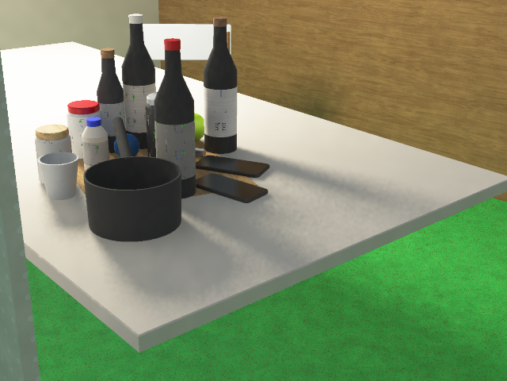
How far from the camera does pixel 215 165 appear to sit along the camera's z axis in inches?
60.65

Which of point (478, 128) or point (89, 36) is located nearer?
point (478, 128)

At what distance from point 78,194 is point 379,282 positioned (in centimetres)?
161.2

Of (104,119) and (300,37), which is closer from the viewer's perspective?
(104,119)

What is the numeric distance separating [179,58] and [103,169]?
247mm

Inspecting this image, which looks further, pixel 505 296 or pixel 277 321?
pixel 505 296

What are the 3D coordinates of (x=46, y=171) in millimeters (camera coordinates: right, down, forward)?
(-393, -35, 1351)

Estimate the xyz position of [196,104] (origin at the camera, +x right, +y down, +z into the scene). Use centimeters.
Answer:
(-16.2, -24.6, 203.6)

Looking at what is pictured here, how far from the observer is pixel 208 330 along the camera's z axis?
95.40 inches

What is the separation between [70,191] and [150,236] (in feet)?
0.836

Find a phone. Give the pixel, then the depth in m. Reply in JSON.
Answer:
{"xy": [232, 166], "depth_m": 1.537}

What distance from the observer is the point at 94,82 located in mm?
2268

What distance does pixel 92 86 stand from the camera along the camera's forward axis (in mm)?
2211

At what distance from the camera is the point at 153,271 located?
3.665 ft

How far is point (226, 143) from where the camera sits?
1.629 metres

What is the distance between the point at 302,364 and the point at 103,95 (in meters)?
1.122

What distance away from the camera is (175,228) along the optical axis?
4.119ft

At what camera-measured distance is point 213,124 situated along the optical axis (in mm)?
1612

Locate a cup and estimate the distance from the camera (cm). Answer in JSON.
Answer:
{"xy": [59, 175], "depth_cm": 135.1}
